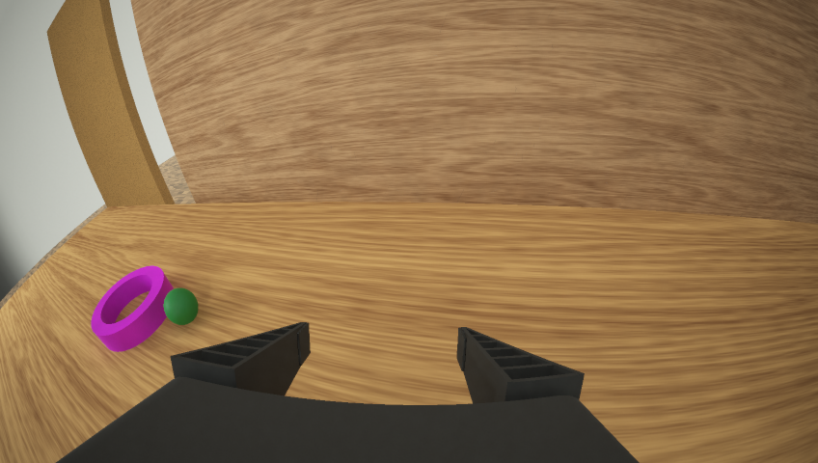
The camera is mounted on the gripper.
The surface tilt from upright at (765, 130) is 0 deg.
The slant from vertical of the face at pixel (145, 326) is 0 deg.
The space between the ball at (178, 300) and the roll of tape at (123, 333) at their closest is 0.8 inches.
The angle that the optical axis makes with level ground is 34 deg.
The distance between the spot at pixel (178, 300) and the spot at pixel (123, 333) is 3.0 inches.
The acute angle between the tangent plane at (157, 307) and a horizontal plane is 90 deg.
